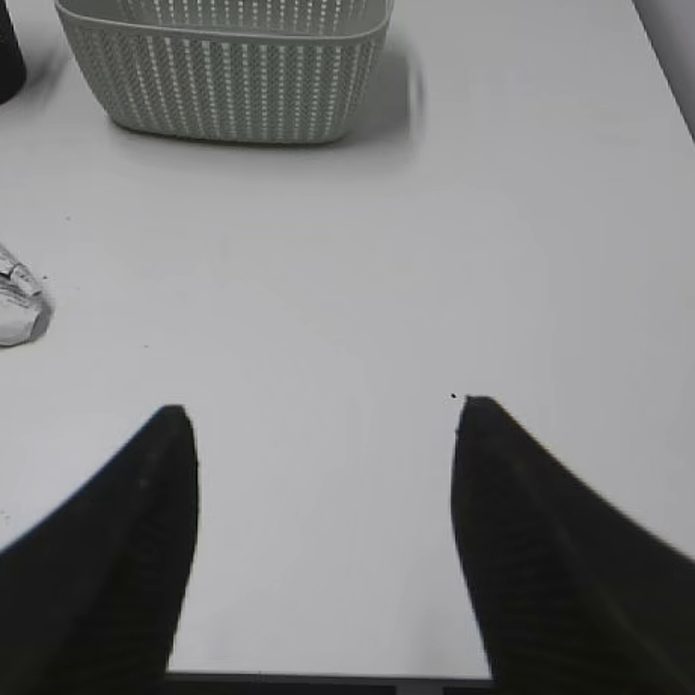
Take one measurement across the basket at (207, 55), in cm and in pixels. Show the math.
Actual size: about 18.3 cm
Edges: (76, 57), (379, 57)
Size in pixels = 379 - 76 = 303 px
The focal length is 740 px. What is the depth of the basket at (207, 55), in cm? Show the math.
Depth = focal length * actual size / size in pixels = 740 * 18.3 / 303 = 44.7 cm
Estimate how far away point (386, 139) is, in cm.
50.6
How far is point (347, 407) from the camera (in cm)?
37.4
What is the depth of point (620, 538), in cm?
8.0
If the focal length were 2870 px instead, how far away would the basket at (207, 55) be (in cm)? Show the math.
Depth = focal length * actual size / size in pixels = 2870 * 18.3 / 303 = 173.3 cm
